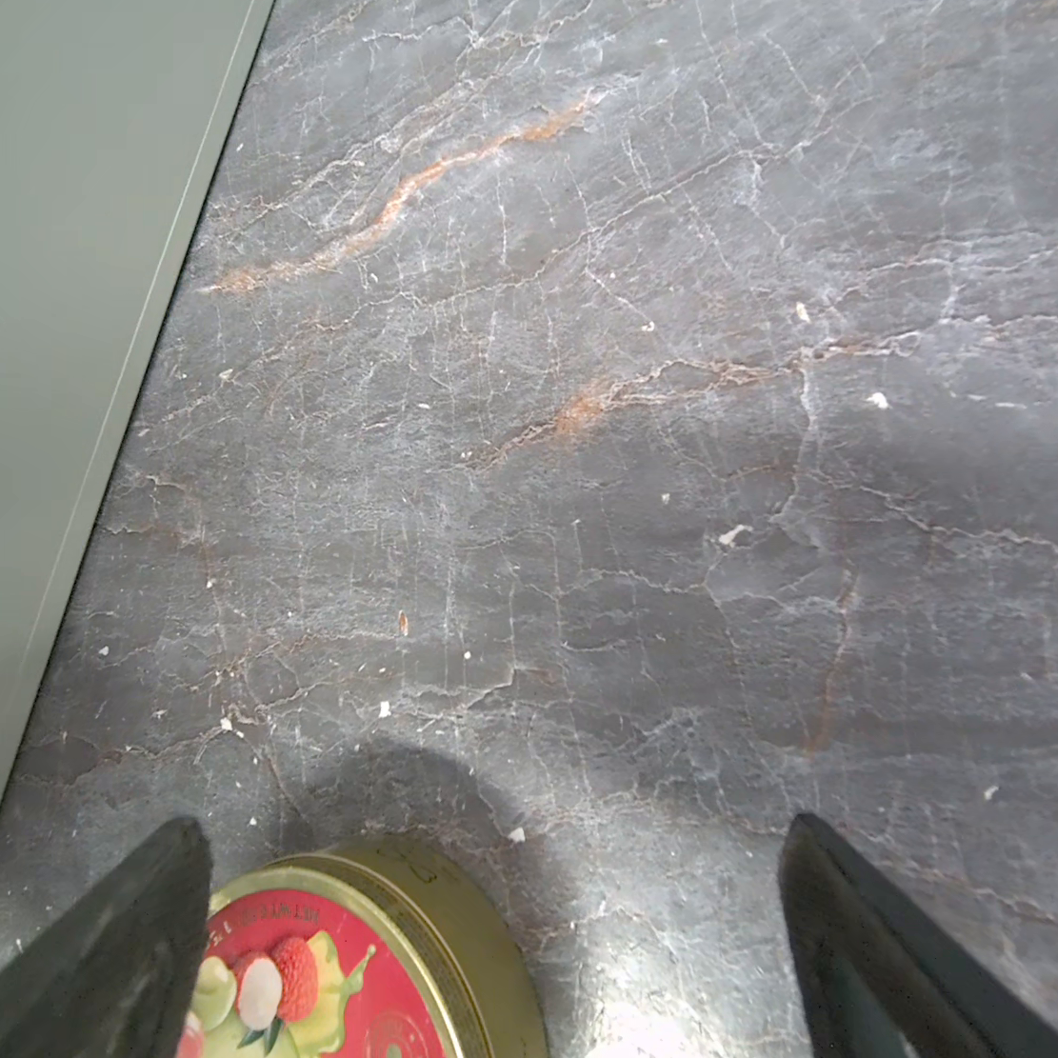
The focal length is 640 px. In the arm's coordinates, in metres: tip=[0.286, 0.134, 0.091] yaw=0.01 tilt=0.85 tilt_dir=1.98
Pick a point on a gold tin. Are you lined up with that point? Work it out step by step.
Gold tin: pixel (390, 882)
Going straight down, the gripper lands at: (613, 794)
Offset right in the image: about -0.048 m
Offset up in the image: about -0.018 m
Image right, in the arm's axes = (cos(yaw), sin(yaw)) = (cos(0.01), sin(0.01)) = (1.000, 0.010)
Image up, in the arm's axes = (-sin(yaw), cos(yaw)) = (-0.010, 1.000)
Move = offset right * image right + offset up * image up = -0.048 * (1.000, 0.010) + (-0.018) * (-0.010, 1.000) = (-0.048, -0.018) m
Target = tip + move = (0.286, 0.134) + (-0.048, -0.018) = (0.238, 0.116) m
Length of the move = sqrt((-0.048)^2 + (-0.018)^2) = 0.051 m
Lined up (within 0.02 m)? 0.051 >= 0.02, so no
